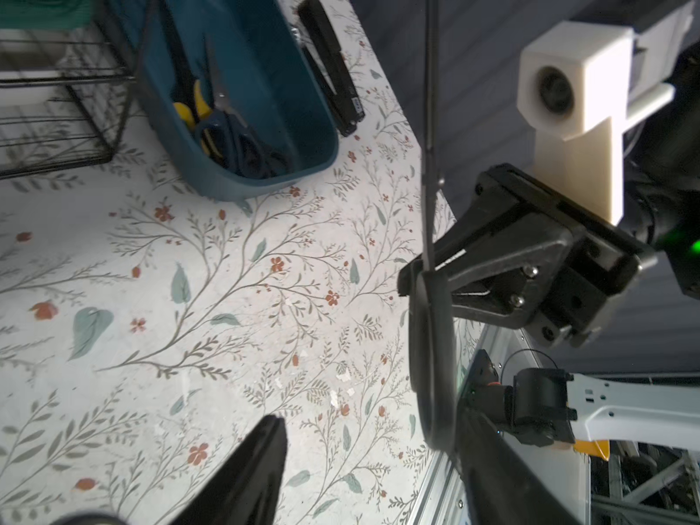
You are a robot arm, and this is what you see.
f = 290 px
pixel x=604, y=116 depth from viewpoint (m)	0.105
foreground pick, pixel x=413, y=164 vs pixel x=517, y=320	pixel x=517, y=320
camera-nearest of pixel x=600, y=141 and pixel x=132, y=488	pixel x=600, y=141
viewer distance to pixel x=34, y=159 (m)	0.217
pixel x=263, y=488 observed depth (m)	0.080
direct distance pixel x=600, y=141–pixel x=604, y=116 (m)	0.016
